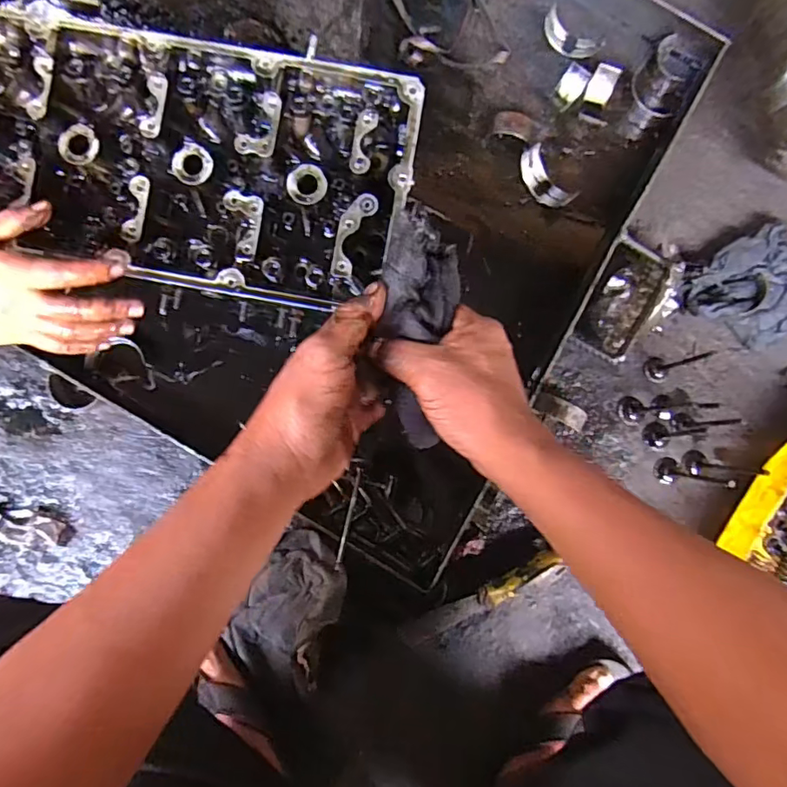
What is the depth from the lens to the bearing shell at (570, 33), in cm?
62.0
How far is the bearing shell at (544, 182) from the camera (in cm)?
60.5
